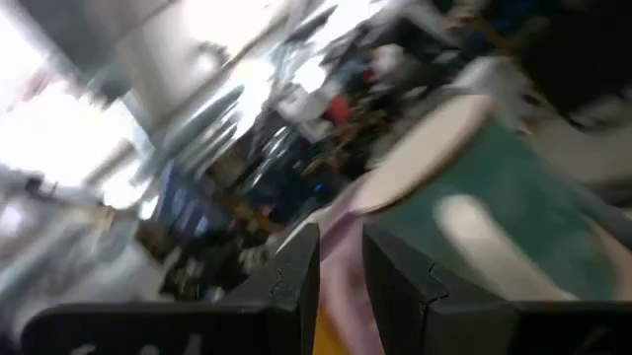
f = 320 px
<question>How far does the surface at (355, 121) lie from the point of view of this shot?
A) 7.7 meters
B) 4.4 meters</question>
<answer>B</answer>
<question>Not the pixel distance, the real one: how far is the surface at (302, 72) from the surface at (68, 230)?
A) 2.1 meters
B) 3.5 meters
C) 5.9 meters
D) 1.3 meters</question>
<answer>B</answer>
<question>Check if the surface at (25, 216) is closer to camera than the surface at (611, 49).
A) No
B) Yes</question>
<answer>A</answer>
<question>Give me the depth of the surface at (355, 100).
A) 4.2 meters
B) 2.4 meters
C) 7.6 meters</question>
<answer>A</answer>
